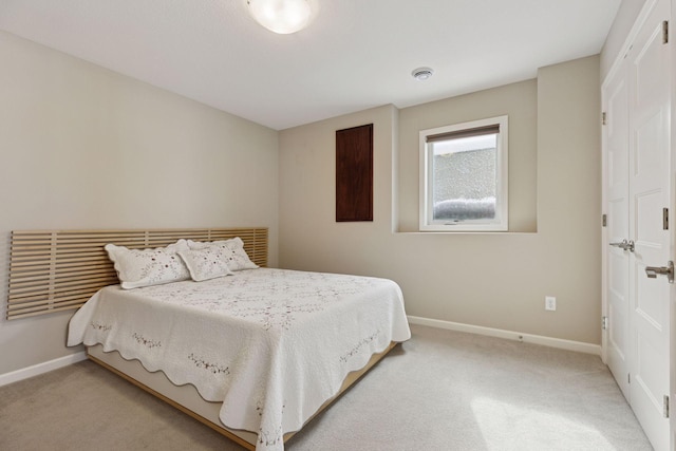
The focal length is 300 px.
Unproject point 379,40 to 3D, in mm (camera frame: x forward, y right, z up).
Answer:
(2250, 315, 1395)

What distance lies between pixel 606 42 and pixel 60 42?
4.12 meters

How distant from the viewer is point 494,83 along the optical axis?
117 inches

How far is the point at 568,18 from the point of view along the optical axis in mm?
2031

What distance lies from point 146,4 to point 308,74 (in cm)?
129

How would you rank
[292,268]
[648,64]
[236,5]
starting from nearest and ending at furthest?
1. [648,64]
2. [236,5]
3. [292,268]

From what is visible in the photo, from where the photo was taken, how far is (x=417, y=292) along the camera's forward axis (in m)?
3.33

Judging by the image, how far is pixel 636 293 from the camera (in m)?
1.67

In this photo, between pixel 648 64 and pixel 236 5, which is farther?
pixel 236 5

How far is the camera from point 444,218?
342cm

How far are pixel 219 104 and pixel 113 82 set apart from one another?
0.99 meters

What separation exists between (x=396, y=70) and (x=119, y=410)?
10.6 ft

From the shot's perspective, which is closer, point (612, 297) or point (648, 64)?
point (648, 64)

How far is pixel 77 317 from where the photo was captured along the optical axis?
2361 mm

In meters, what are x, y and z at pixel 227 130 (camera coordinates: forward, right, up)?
(3.65, -1.35, 1.16)

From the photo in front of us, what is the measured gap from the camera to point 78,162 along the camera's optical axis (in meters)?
2.44

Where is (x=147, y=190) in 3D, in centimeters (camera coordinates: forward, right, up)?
(289, -185, 34)

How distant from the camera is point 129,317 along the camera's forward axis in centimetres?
210

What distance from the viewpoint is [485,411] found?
1.75m

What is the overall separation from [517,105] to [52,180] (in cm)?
412

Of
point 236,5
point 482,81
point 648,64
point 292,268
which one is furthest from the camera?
point 292,268

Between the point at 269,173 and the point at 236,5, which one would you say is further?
the point at 269,173

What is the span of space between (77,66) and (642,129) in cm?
391
